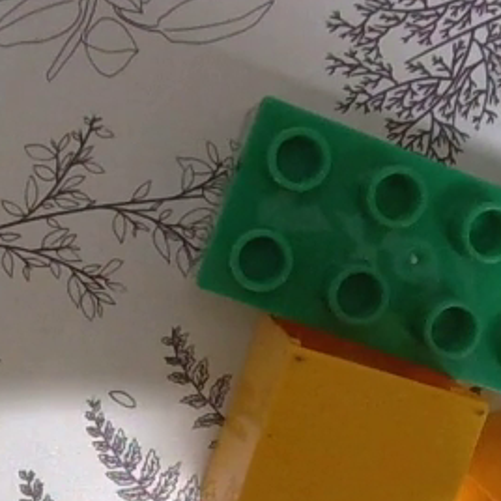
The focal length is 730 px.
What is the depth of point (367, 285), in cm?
11.4
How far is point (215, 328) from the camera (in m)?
0.134
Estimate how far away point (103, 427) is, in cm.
13.4
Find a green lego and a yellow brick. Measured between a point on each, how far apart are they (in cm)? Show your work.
Green lego: pixel (356, 240), depth ~ 11.4 cm
Yellow brick: pixel (339, 460), depth ~ 10.5 cm
Offset in the image plane ~ 3.2 cm
Depth offset = 11.4 - 10.5 = 0.9 cm
Total distance = sqrt(offset in the image plane**2 + depth offset**2) = sqrt(3.2**2 + 0.9**2) = 3.3 cm
